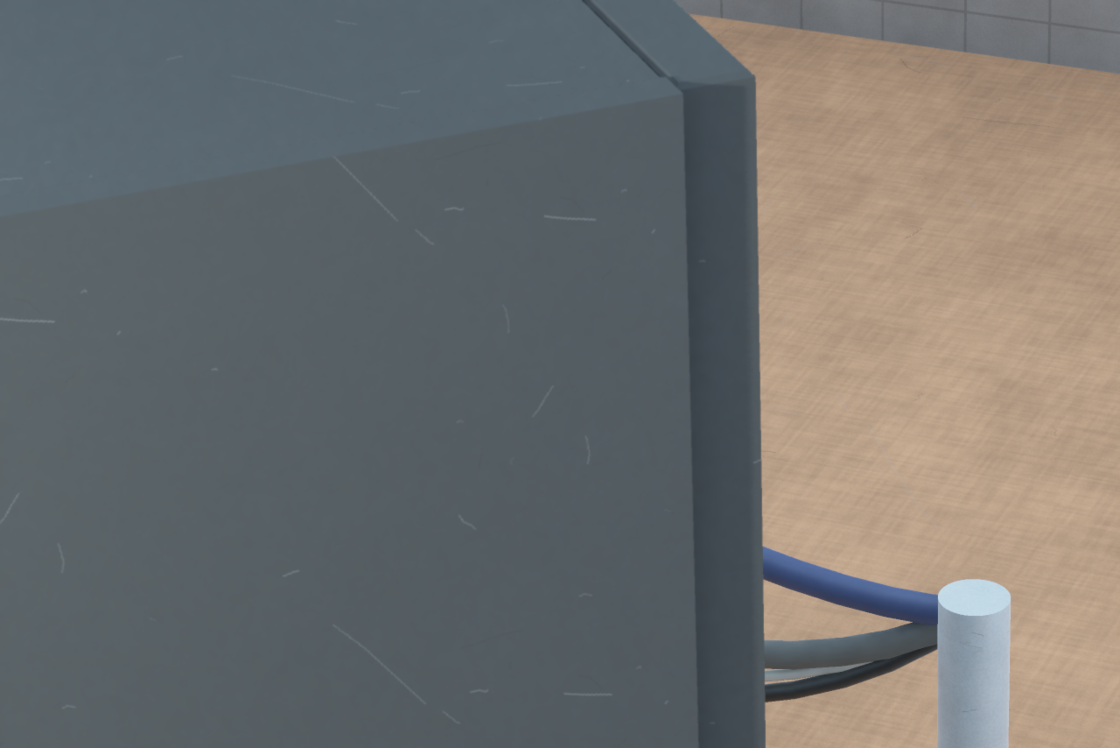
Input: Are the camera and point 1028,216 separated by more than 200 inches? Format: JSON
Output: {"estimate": false}
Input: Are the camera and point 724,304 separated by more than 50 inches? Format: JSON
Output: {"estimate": false}
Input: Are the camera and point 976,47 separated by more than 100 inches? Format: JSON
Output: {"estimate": false}
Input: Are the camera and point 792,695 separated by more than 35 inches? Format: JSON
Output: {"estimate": true}
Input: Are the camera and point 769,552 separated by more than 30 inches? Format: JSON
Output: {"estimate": true}
